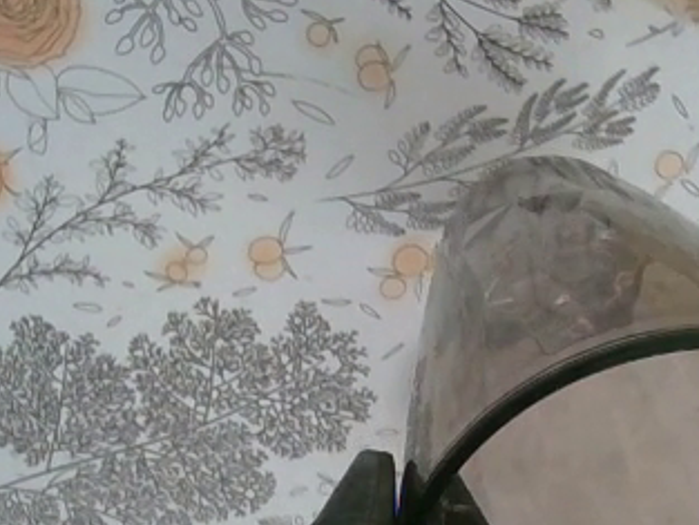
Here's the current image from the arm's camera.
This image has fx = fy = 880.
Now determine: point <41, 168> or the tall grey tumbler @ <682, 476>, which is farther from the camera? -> point <41, 168>
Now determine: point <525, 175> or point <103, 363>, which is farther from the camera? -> point <103, 363>
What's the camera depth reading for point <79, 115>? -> approx. 282 mm
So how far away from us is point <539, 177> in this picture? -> approx. 258 mm
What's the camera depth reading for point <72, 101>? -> approx. 281 mm
